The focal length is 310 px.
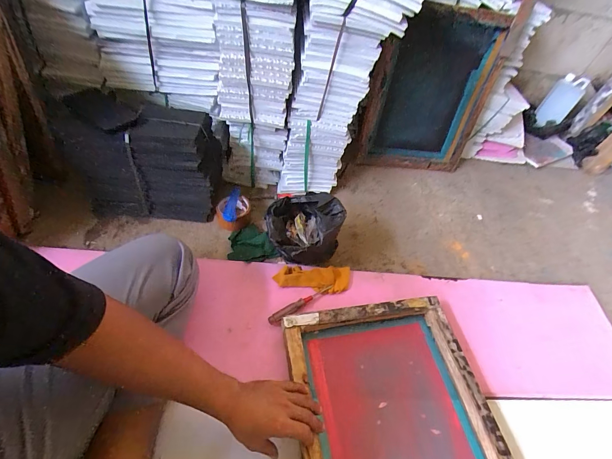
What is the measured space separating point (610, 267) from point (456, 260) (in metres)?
0.462

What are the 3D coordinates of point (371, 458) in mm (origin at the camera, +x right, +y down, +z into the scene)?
(116, 406, 541)

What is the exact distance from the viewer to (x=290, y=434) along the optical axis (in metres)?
0.456

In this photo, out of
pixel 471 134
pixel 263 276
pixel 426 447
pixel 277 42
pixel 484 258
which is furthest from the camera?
pixel 471 134

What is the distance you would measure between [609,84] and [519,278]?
2.515 feet

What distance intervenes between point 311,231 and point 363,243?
18.0 centimetres

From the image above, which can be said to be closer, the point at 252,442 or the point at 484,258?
the point at 252,442

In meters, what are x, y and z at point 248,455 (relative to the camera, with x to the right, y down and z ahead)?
(-0.094, 0.371, 0.503)

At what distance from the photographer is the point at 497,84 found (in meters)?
0.883

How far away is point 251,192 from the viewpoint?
2.902ft

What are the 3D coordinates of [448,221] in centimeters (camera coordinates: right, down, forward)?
(43.0, -2.4, 92.2)

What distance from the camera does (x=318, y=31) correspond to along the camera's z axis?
58.9cm

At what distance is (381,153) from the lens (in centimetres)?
102.7

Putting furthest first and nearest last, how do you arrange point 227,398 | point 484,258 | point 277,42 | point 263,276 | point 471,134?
point 471,134 > point 484,258 > point 263,276 > point 277,42 > point 227,398

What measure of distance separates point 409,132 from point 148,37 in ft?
2.514

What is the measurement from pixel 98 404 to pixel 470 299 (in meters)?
0.764

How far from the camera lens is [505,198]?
3.213 feet

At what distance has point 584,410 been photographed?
0.617 meters

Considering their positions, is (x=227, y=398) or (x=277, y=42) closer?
(x=227, y=398)

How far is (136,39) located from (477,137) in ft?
3.327

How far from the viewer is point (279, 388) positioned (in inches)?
19.99

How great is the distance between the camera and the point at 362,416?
1.882 feet

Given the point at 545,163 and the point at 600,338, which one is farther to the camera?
the point at 545,163
